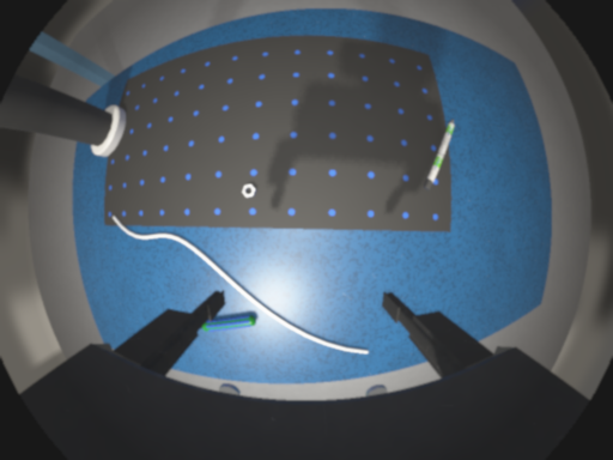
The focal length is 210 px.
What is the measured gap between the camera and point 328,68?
8.01 inches

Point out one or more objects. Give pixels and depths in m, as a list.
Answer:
- pen (438,157): 0.203 m
- nut (253,192): 0.212 m
- screwdriver (230,324): 0.221 m

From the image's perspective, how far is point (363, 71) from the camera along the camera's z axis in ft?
0.664

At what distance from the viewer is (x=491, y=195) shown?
214 millimetres

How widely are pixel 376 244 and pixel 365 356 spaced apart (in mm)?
156

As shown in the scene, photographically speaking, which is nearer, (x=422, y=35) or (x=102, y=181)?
(x=422, y=35)

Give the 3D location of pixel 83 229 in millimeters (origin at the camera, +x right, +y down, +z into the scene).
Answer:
(-437, -1, 231)

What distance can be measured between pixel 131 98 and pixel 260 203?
31.6 centimetres

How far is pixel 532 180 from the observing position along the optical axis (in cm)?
20.7

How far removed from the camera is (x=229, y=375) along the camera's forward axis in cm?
24.5

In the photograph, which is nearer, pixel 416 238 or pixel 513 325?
pixel 416 238

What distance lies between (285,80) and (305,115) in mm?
58

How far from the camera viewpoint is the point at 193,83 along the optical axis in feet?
0.678

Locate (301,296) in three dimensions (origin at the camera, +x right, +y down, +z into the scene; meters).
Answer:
(-0.006, 0.077, 0.230)

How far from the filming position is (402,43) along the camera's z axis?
19.6 cm

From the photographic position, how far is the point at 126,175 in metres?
0.220

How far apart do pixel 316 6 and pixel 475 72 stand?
142.5cm
